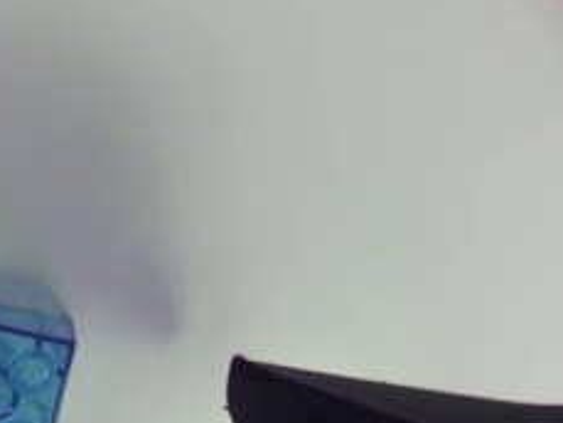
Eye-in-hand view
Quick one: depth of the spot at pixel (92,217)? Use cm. 12.3 centimeters.
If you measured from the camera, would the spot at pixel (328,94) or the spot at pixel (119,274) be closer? The spot at pixel (119,274).
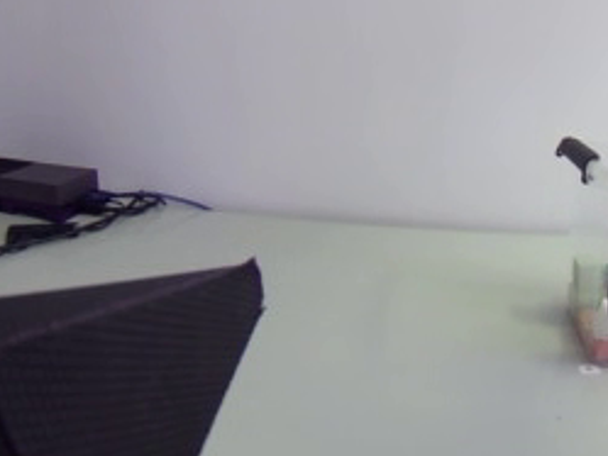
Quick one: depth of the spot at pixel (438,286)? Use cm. 60.4 centimeters.
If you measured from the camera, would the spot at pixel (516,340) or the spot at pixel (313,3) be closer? The spot at pixel (516,340).
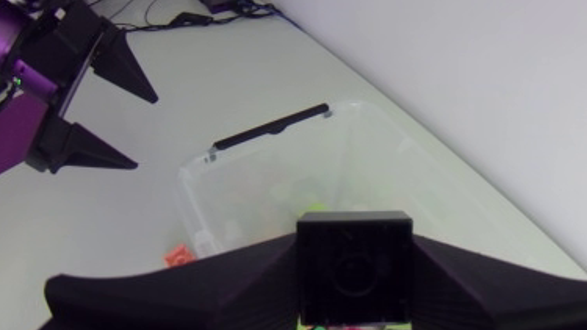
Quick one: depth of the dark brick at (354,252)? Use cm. 9.5 centimeters.
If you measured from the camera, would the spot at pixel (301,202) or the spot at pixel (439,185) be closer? The spot at pixel (439,185).
